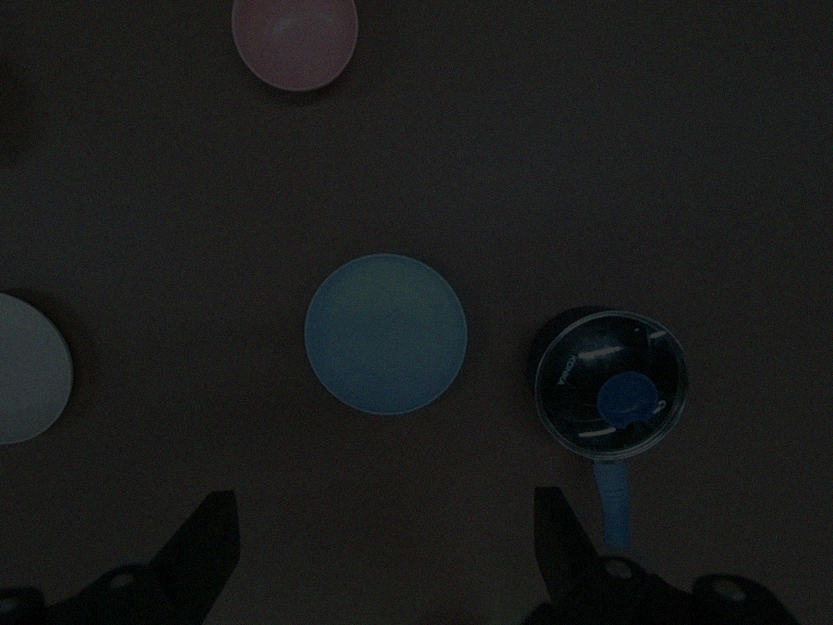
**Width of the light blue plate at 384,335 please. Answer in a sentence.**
The span of the light blue plate at 384,335 from edge to edge is 20.1 centimetres.

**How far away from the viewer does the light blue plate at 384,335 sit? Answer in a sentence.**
From the lens, the light blue plate at 384,335 is about 64.0 centimetres away.

